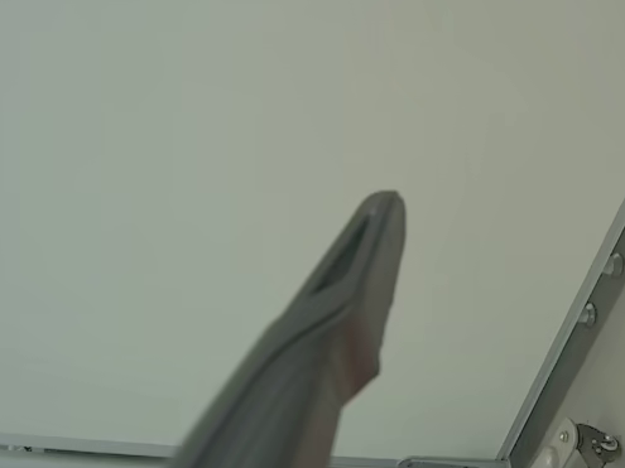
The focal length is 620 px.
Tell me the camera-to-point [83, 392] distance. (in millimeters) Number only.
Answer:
933
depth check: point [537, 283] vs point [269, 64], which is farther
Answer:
point [537, 283]
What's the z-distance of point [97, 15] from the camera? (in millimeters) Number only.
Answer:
650
